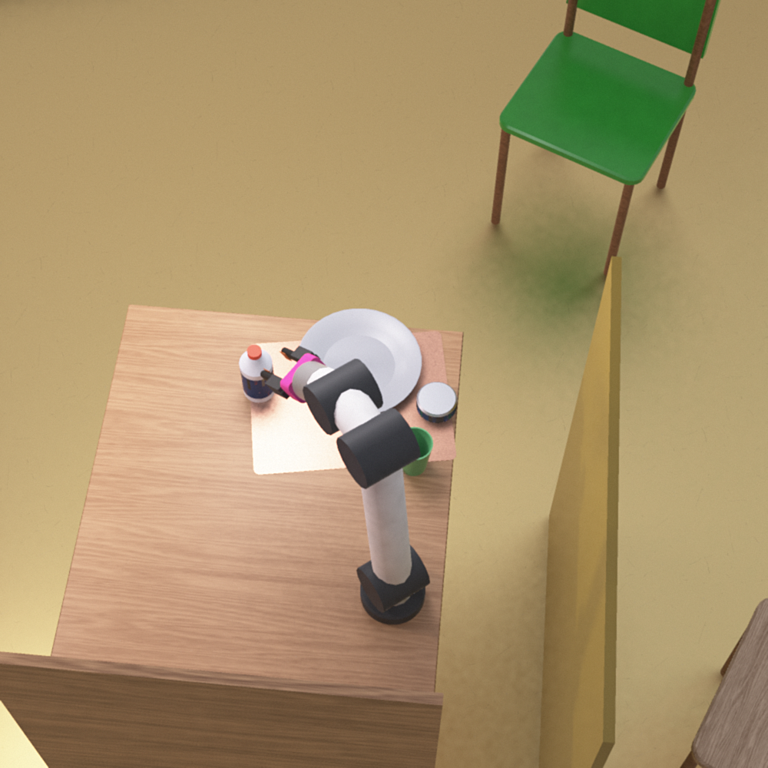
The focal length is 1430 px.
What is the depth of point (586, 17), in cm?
481.4
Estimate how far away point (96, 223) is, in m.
4.370
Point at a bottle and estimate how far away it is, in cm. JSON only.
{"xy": [252, 373], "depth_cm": 292.7}
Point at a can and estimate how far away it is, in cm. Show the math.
Location: (436, 402)
Edges: (416, 402), (456, 402)
Size in the image = 456 - 416 = 40 px
True size ≈ 8.3 cm
Depth = focal length * true size / size in the image = 1430 * 8.3 / 40 = 296.7 cm
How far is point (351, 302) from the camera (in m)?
4.227
